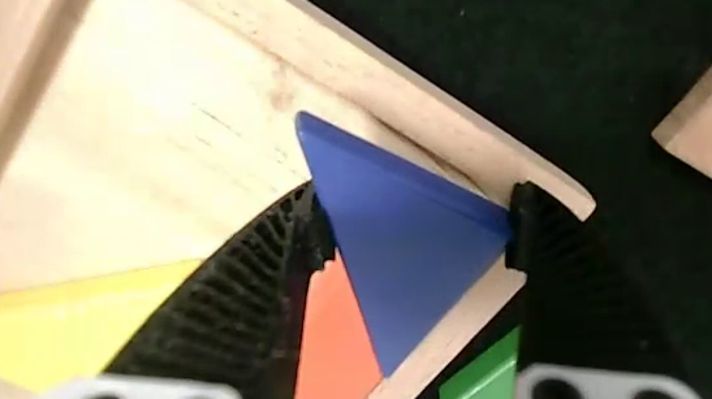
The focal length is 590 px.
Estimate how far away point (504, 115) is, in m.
0.127
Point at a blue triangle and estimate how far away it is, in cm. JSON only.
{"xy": [418, 237], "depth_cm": 11.8}
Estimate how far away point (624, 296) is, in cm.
9.3
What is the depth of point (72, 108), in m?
0.123
